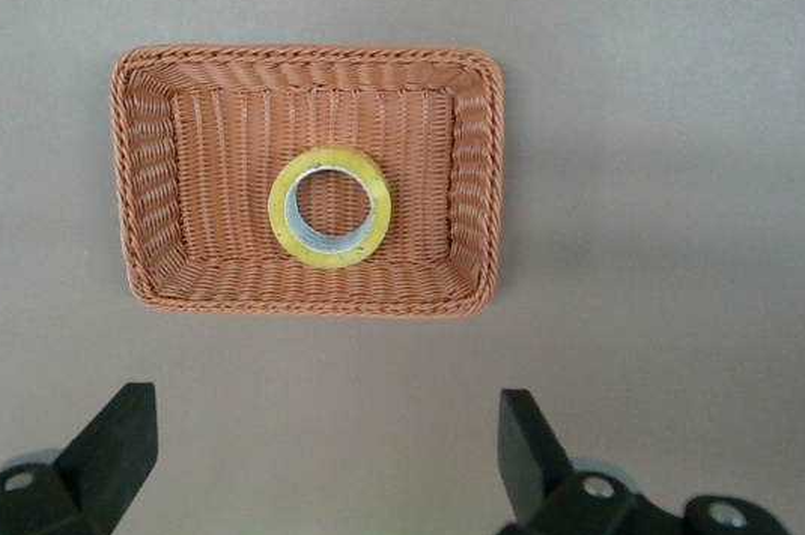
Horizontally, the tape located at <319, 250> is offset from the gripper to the left.
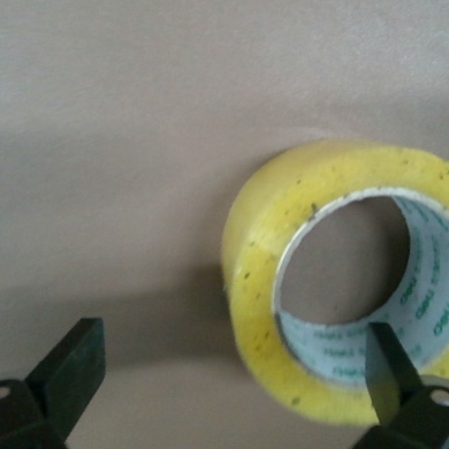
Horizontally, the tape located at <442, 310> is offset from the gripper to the right.
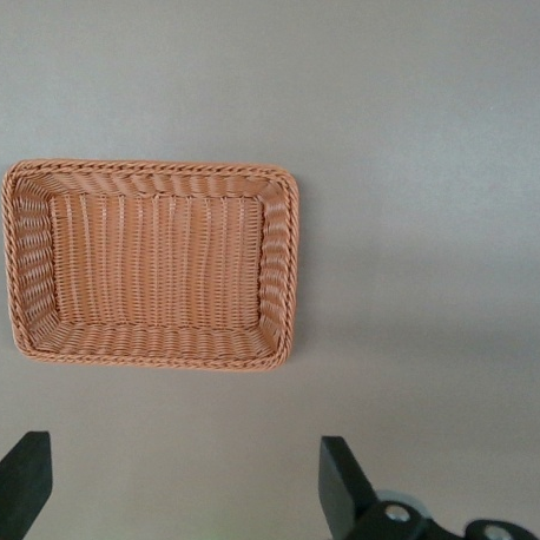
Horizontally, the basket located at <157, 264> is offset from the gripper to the left.
